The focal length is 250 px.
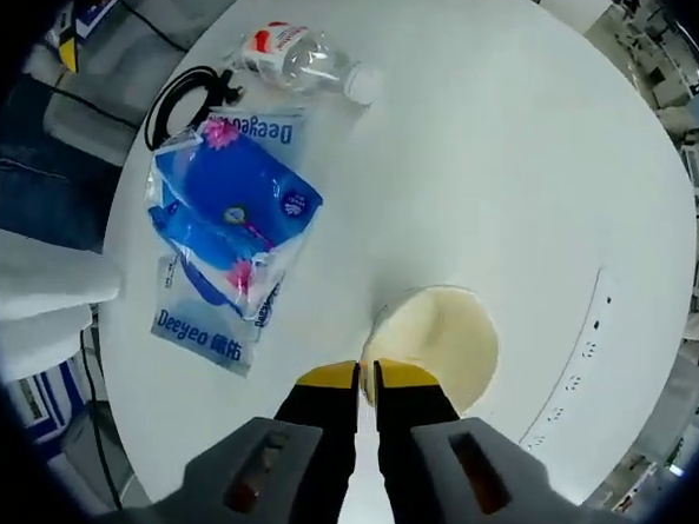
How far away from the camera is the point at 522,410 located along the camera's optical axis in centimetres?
17.5

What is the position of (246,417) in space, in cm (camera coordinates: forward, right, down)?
(19.4, -10.2, 15.3)

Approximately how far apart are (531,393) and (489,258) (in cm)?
15.5

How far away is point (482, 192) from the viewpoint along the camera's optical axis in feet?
0.567

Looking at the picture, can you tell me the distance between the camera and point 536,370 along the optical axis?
17.3 centimetres

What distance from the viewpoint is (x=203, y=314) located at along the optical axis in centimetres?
18.3

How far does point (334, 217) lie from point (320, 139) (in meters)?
0.066

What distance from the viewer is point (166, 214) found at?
0.162m

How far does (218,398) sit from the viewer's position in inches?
7.71

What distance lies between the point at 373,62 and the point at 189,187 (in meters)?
0.192

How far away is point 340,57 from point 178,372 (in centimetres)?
32.7

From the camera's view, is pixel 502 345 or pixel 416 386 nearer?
pixel 416 386

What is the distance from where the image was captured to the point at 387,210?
0.179 m

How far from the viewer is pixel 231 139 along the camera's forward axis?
6.32 inches

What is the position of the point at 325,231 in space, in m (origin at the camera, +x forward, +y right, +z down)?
(0.183, -0.017, -0.023)

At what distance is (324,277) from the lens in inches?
7.24

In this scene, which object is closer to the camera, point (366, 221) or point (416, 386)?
point (416, 386)

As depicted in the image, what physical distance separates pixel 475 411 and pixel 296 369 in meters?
0.167

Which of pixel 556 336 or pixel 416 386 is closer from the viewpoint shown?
pixel 416 386

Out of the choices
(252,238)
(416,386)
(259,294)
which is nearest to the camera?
(416,386)

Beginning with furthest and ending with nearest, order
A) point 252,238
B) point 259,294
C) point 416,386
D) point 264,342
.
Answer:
point 264,342 > point 259,294 > point 252,238 > point 416,386

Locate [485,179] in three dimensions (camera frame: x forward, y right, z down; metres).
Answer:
(0.172, 0.110, -0.066)

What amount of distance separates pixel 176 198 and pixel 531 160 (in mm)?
307
